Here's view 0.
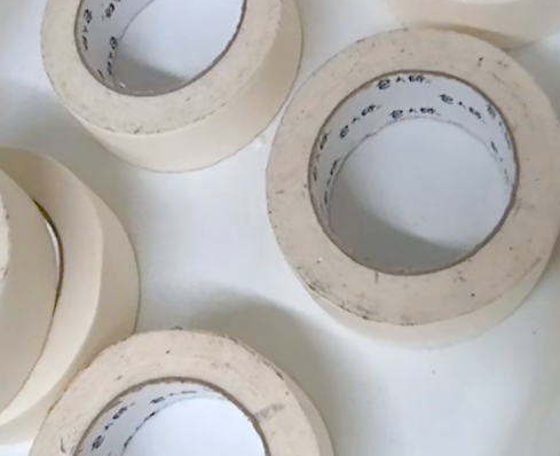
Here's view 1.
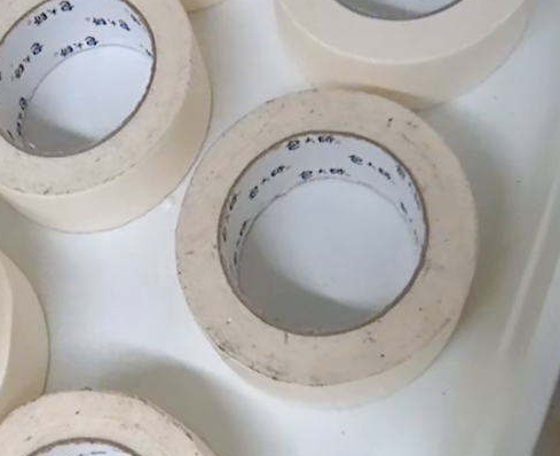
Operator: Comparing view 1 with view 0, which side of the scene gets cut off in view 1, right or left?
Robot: left
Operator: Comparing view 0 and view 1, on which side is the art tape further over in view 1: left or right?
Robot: left
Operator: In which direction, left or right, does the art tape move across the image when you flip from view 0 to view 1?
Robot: left
